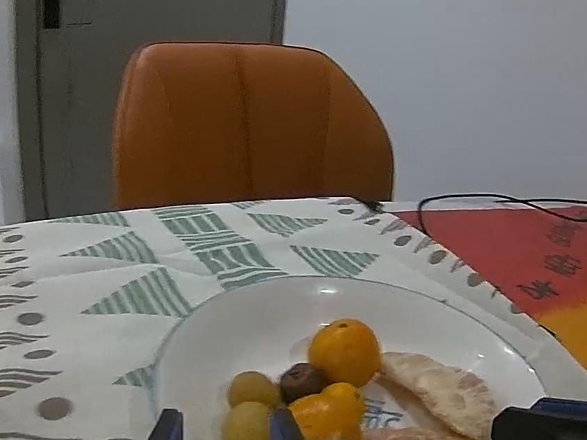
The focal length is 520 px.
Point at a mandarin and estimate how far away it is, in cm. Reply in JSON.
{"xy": [344, 351], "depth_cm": 27.2}
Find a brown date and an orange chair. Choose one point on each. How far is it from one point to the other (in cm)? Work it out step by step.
Brown date: at (300, 382), depth ~ 26.1 cm
Orange chair: at (248, 127), depth ~ 78.9 cm
Offset across the image ~ 31.4 cm
Depth offset = 78.9 - 26.1 = 52.8 cm
Total distance = sqrt(offset across the image**2 + depth offset**2) = sqrt(31.4**2 + 52.8**2) = 61.4 cm
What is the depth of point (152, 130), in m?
0.662
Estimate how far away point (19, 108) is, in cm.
144.9
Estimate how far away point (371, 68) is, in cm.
125.9
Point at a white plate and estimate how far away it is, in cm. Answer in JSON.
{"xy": [478, 335], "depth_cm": 28.9}
